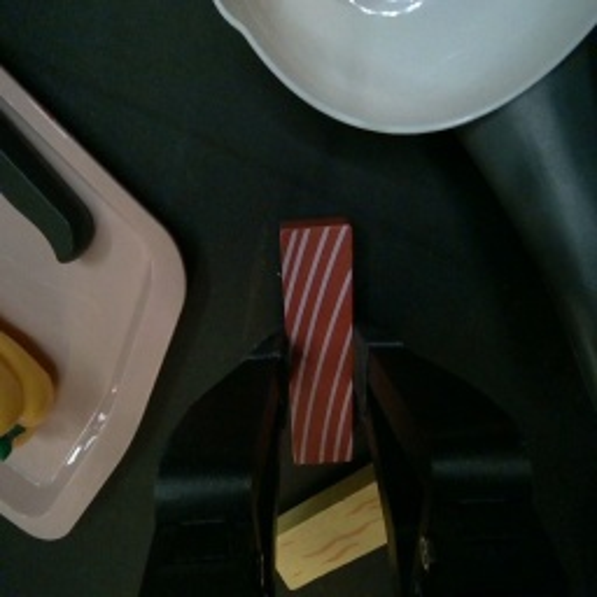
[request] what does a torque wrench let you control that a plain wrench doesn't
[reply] how tightly a fastener is turned
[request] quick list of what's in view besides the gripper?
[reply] striped red block, yellowish block, pink tray, yellow toy, dark handle, white bowl
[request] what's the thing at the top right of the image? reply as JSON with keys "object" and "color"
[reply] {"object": "bowl", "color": "white"}
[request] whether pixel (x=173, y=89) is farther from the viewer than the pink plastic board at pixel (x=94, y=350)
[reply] Nope.
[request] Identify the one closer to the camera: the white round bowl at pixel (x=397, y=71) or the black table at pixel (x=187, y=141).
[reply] white round bowl
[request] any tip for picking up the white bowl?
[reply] pinch it by the rim, keep it level
